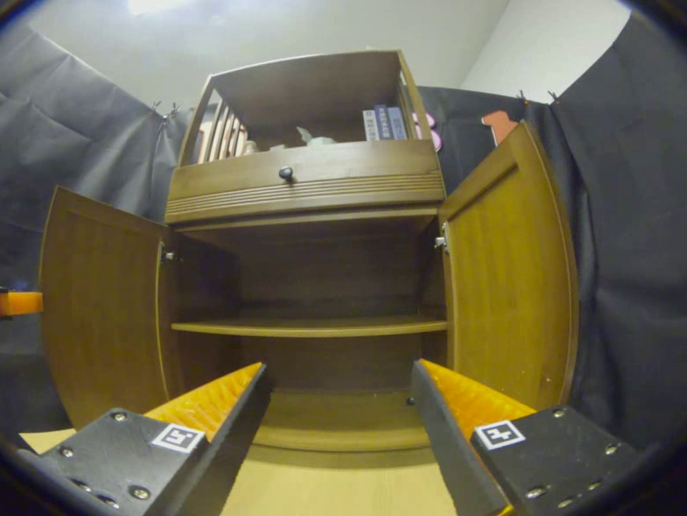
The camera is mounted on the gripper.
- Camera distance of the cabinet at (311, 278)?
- Around 0.796 metres.
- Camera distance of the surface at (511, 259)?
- Around 0.245 metres.
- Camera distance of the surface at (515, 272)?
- Around 0.239 metres.
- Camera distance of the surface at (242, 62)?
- Around 1.593 metres.
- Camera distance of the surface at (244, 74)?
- Around 0.601 metres.
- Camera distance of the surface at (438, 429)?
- Around 0.092 metres.
